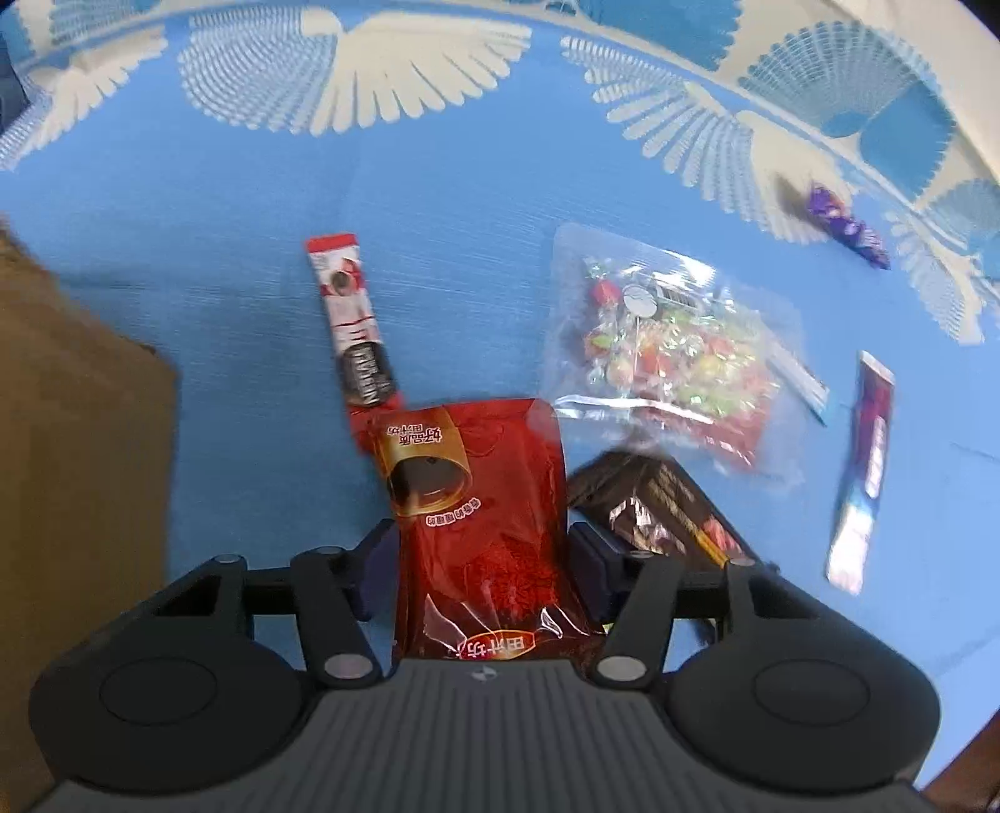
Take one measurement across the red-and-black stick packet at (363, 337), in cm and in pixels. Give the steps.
Real size ≈ 2.1 cm
Opposite edges: (333, 345), (380, 334)
Size in the image = √((380 - 333)² + (345 - 334)²) = 48 px
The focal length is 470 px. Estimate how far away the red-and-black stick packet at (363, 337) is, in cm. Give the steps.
Distance = focal length × real size / size in the image = 470 × 2.1 / 48 = 20.6 cm
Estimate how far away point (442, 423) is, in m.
0.148
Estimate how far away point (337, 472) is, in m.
0.188
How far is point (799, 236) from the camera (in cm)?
26.0
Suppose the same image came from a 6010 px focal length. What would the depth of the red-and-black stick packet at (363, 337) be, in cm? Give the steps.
Distance = focal length × real size / size in the image = 6010 × 2.1 / 48 = 262.9 cm
